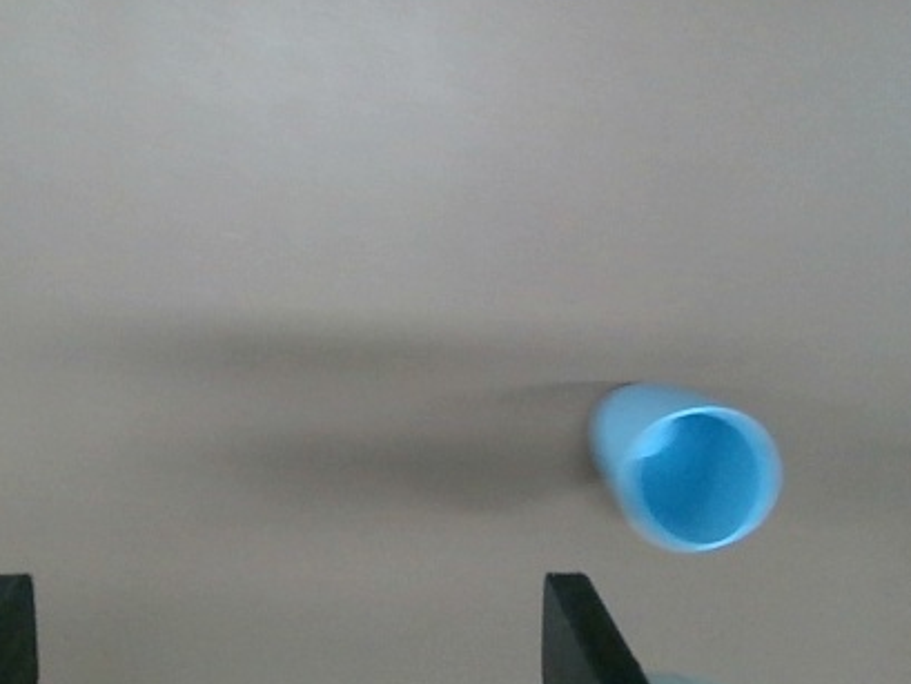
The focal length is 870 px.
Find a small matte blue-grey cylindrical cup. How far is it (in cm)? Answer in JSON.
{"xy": [691, 473], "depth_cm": 51.4}
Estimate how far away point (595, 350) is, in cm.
54.7
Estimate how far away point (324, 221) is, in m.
0.531
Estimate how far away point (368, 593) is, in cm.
56.8
